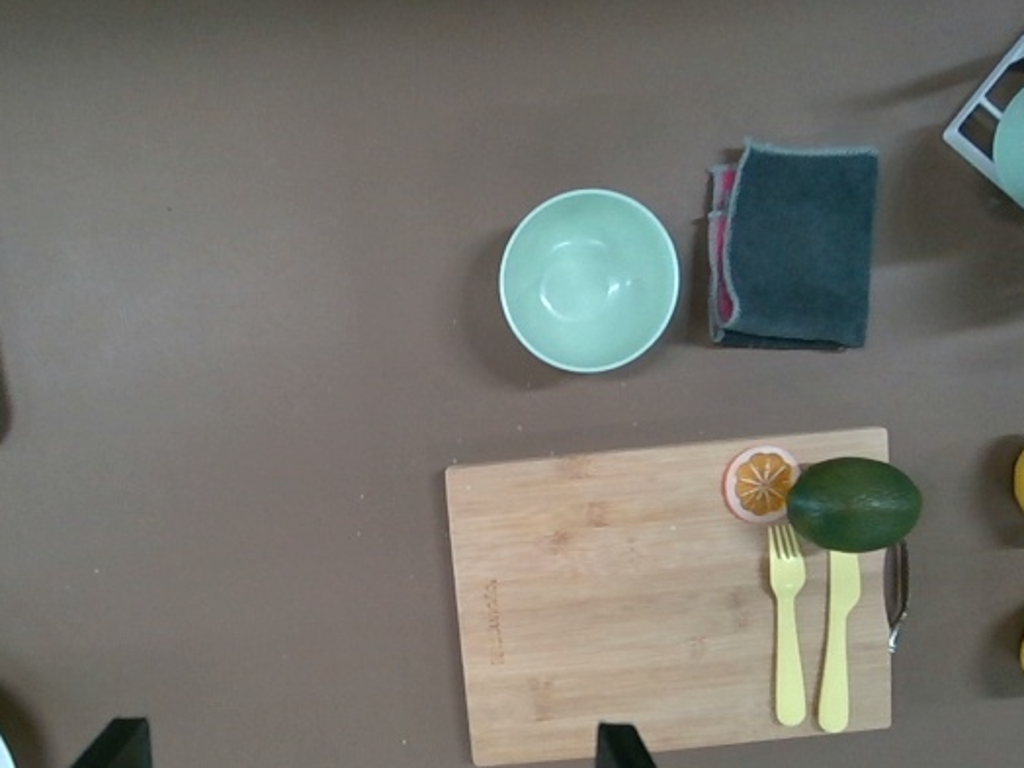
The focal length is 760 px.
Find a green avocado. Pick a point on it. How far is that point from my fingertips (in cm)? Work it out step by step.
Where the fingertips would meet: at (381, 741), depth ≈ 16.4 cm
Green avocado: at (853, 503), depth ≈ 50.4 cm
Forward = object depth - fingertip depth = 50.4 - 16.4 = 34.0 cm
Right of the fingertips ≈ 29.4 cm
Down from the fingertips ≈ -3.5 cm
Distance = √(forward² + right² + down²) = √(34.0² + 29.4² + (-3.5)²) = 45.1 cm
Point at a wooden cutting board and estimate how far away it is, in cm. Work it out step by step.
Location: (614, 600)
Edges: (665, 448), (692, 745)
Apparent span = √((692 - 665)² + (745 - 448)²) = 298 px
Physical span ≈ 23.6 cm
Depth = focal length × physical span / apparent span = 760 × 23.6 / 298 = 60.2 cm
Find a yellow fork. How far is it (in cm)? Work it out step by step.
Location: (784, 550)
Edges: (785, 524), (792, 725)
Apparent span = √((792 - 785)² + (725 - 524)²) = 201 px
Physical span ≈ 15.9 cm
Depth = focal length × physical span / apparent span = 760 × 15.9 / 201 = 60.1 cm
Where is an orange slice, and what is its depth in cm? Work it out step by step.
Location: (763, 473)
Edges: (744, 520), (771, 447)
Apparent span = √((771 - 744)² + (520 - 447)²) = 78 px
Physical span ≈ 5.7 cm
Depth = focal length × physical span / apparent span = 760 × 5.7 / 78 = 55.5 cm
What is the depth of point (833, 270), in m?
0.534
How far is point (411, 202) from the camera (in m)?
0.549
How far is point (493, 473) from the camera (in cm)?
56.1
